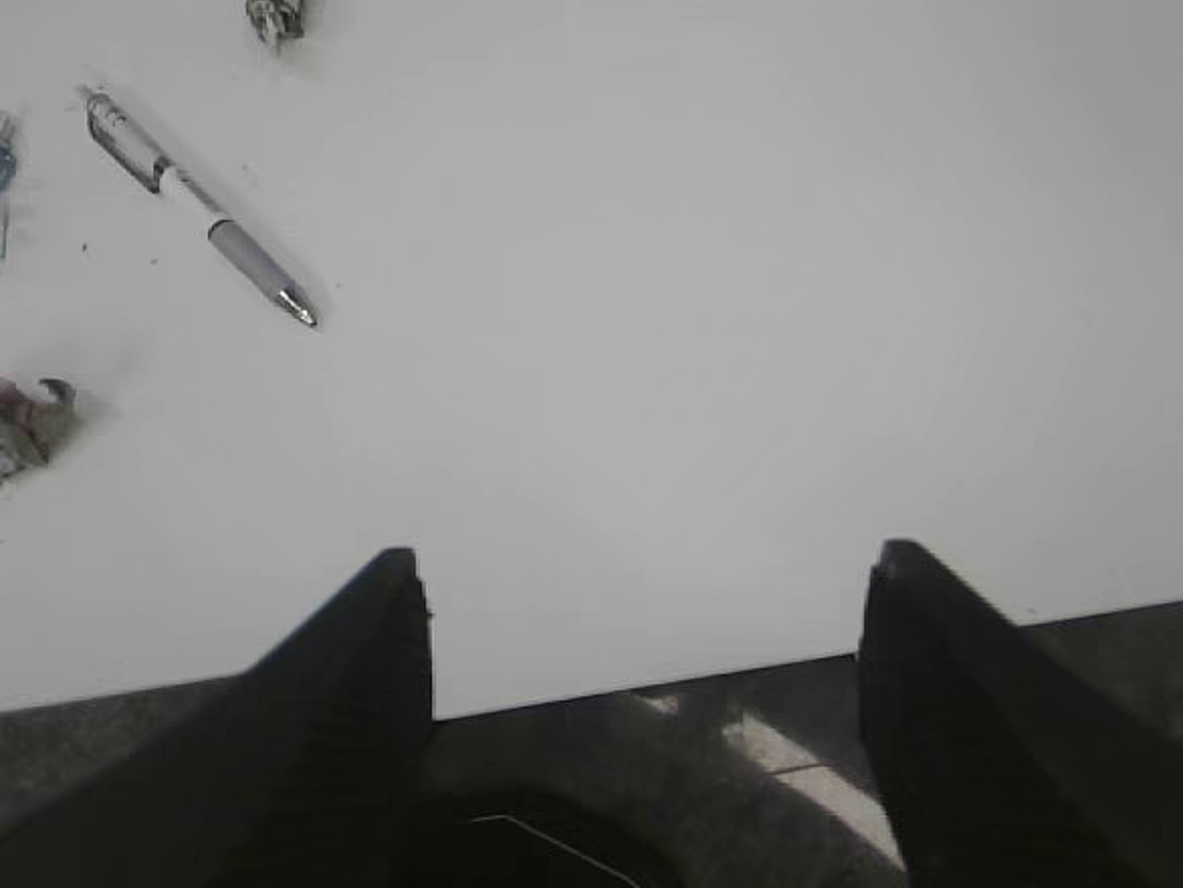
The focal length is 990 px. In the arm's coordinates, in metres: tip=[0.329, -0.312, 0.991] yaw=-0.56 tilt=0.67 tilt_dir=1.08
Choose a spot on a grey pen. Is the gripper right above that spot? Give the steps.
Grey pen: at (114, 130)
Where the gripper would land: (665, 598)
Error right in the image ≈ -0.215 m
Error up in the image ≈ 0.184 m
Image right, in the arm's axes = (cos(yaw), sin(yaw)) = (cos(-0.56), sin(-0.56)) = (0.847, -0.531)
Image up, in the arm's axes = (-sin(yaw), cos(yaw)) = (0.531, 0.847)
Move = error right × image right + error up × image up = -0.215 × (0.847, -0.531) + 0.184 × (0.531, 0.847) = (-0.084, 0.270) m
Goal = tip + move = (0.329, -0.312) + (-0.084, 0.270) = (0.245, -0.042) m
Distance to move = √((-0.084)² + 0.270²) = 0.283 m
Lined up (within 0.02 m)? 0.283 ≥ 0.02, so no
